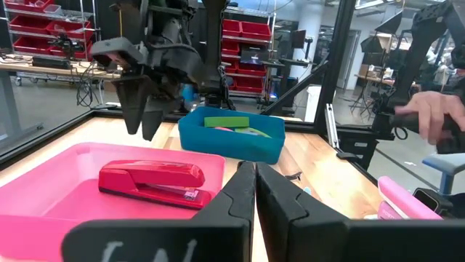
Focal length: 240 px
[request] how do i move the hand so it points straight at the pink tray located at (43, 190), left/right and up/down
Use cm.
[reply] The offset is 27.6 centimetres to the left and 13.0 centimetres down.
[request] What's the forward offset of the pink tray located at (43, 190) from the fingertips along the tool axis (cm)?
[reply] 17.9 centimetres from the fingertips.
